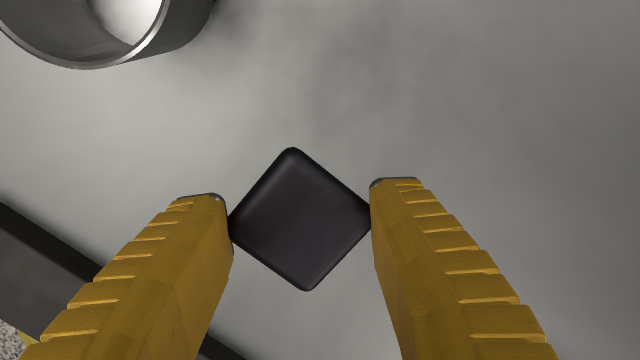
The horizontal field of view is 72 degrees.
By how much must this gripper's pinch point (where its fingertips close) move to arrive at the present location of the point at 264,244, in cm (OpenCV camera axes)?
(-1.3, 0.7, -0.1)

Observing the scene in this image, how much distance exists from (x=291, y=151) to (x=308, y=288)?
0.055 meters

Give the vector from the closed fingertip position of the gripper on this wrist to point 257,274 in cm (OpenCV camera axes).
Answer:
(-4.2, 5.8, 18.3)

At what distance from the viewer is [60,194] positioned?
0.327 m

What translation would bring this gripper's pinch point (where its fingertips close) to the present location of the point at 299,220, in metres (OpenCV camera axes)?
(0.000, -0.002, -0.004)

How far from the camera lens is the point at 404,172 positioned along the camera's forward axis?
32.3 cm

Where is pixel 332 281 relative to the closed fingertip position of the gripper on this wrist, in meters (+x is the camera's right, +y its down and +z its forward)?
(0.018, 0.064, 0.185)

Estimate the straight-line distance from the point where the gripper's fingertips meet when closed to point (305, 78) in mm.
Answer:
158

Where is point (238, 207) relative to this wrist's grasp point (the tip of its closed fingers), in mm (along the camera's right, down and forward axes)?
(-22, -7, -3)

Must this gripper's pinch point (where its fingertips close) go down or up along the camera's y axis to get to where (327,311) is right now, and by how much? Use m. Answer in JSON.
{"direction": "down", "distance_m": 0.090}

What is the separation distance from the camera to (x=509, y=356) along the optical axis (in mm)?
73

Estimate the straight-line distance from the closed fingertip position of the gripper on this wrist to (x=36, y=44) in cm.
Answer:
15.3

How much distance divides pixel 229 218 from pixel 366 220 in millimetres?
51

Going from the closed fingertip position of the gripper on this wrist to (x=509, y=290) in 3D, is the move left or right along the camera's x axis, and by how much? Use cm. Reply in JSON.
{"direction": "right", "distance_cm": 4.6}

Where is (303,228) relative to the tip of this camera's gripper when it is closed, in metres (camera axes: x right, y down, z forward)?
(0.002, 0.001, -0.003)

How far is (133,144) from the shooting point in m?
0.315

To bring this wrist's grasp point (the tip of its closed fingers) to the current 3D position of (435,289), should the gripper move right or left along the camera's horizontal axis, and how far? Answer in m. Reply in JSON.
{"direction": "right", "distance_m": 0.032}

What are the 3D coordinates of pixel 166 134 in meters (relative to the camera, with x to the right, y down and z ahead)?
(-0.108, -0.032, 0.313)

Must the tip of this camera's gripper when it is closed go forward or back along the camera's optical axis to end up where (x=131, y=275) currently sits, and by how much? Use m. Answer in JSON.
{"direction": "back", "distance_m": 0.057}

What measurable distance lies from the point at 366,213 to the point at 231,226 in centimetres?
5.0
